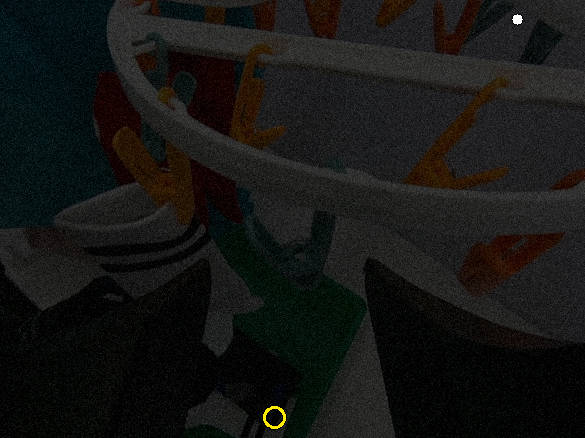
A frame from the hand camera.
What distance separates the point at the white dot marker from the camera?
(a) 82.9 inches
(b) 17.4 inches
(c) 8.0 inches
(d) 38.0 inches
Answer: (b)
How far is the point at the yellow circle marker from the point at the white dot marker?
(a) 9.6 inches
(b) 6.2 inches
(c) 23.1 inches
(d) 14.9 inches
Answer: (c)
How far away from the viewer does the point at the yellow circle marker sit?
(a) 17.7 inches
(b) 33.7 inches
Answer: (a)
